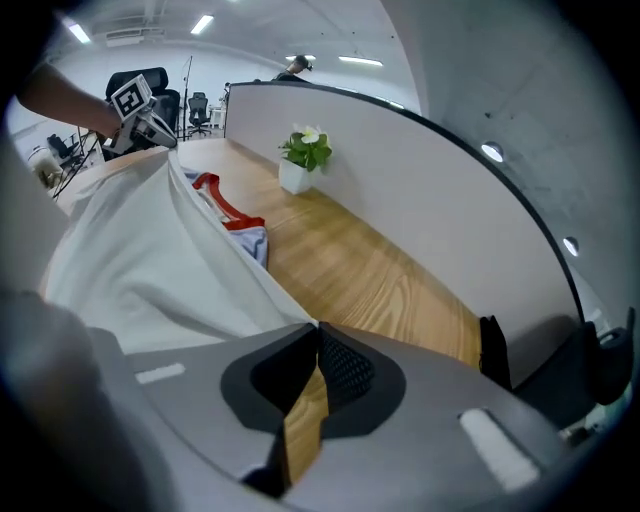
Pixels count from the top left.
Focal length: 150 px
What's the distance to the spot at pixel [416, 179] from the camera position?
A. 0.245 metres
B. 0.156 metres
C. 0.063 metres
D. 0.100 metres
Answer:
A
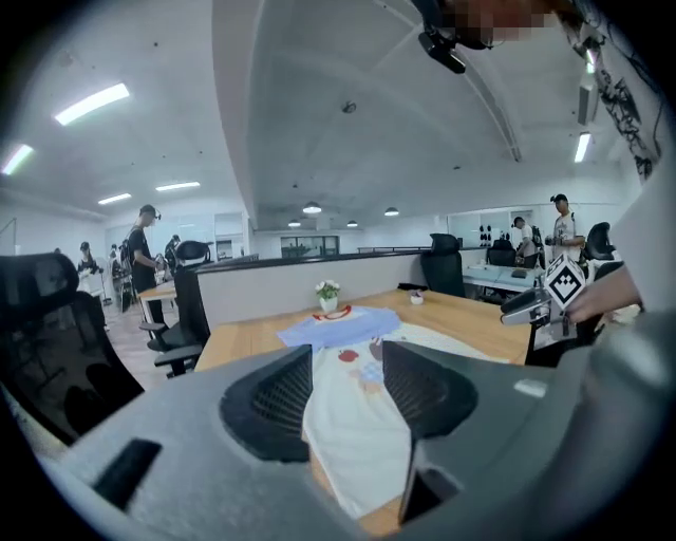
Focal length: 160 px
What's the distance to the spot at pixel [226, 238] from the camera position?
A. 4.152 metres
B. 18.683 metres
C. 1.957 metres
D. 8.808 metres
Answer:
A
